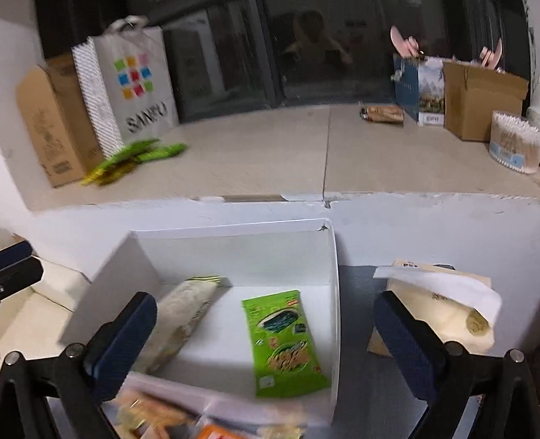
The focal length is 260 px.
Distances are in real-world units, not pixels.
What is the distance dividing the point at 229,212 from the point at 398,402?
335 millimetres

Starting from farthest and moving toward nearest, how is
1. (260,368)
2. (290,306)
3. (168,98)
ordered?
(168,98), (290,306), (260,368)

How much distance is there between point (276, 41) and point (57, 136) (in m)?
0.736

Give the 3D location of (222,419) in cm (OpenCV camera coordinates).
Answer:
(-5.0, 22.1, 22.0)

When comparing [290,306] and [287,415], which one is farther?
[290,306]

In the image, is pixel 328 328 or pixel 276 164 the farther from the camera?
pixel 276 164

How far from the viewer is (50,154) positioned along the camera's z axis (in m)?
0.585

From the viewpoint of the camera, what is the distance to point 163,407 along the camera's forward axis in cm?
18.7

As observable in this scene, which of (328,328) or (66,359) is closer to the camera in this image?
(66,359)

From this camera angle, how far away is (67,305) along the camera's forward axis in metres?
0.692

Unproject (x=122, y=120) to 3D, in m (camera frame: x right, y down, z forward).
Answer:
(-0.431, -0.293, 0.636)

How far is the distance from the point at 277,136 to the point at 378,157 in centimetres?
23.4

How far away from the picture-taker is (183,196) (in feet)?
1.281

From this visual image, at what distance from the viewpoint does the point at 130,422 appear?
20.4 centimetres

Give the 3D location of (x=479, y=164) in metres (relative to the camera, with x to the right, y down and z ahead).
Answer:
(0.354, -0.092, 0.323)

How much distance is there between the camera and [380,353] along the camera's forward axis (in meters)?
0.253

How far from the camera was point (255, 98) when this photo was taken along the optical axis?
81.5cm

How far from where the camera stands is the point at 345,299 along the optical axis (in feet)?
1.097

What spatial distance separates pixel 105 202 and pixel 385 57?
0.842 m

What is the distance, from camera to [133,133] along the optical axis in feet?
2.246

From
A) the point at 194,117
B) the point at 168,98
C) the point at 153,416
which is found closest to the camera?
the point at 153,416

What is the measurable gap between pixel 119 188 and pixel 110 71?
39.6 centimetres

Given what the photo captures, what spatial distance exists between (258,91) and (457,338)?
85.0cm
